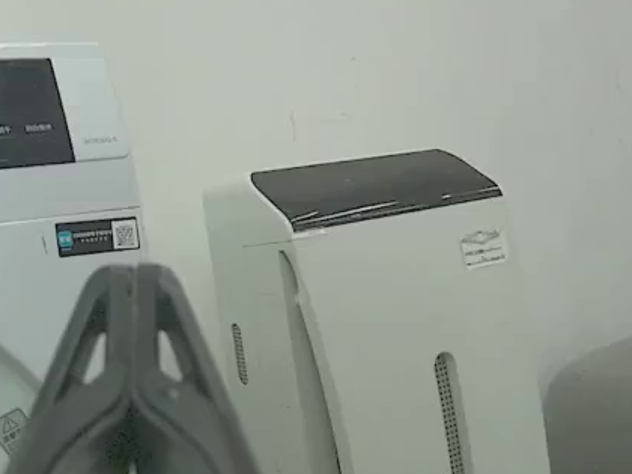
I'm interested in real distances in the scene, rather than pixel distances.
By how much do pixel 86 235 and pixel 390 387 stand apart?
0.488 m

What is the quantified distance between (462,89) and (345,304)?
74.8 cm

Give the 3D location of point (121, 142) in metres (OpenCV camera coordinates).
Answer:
(-0.150, -0.074, 0.552)

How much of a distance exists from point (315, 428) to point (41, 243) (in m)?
0.487

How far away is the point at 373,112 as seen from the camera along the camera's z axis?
1.352 m

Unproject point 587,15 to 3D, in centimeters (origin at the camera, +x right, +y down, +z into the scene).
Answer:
(56.2, -47.1, 171.5)

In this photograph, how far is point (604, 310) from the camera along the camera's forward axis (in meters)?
1.726

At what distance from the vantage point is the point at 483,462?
39.03 inches

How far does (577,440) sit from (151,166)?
967mm

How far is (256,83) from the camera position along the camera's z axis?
1.207 m

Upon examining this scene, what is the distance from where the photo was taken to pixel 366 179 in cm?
97.9

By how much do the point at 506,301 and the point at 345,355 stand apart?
0.906 feet

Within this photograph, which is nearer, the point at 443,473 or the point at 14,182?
the point at 14,182

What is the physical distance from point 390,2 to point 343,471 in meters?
0.870

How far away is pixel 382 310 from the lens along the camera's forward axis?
903 mm

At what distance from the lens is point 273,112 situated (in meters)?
1.226

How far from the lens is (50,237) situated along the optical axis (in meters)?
0.502

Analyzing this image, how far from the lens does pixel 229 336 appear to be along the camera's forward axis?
975mm

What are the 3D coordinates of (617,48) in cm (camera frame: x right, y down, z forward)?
(64.1, -41.1, 177.3)
